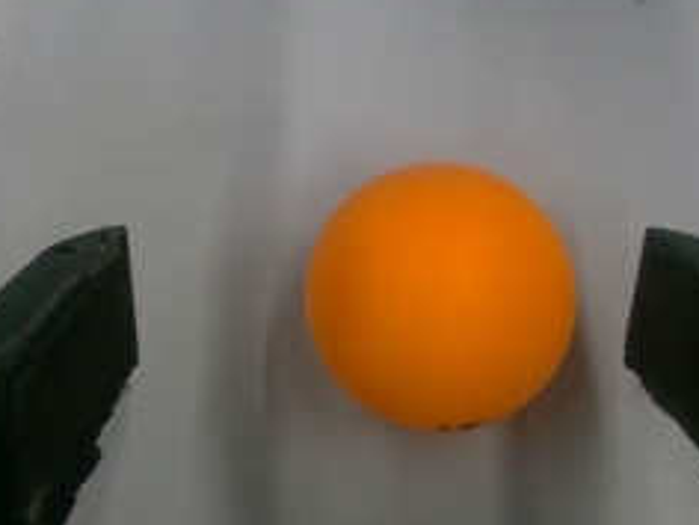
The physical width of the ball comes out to 3.9 cm.
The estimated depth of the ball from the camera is 8.3 cm.
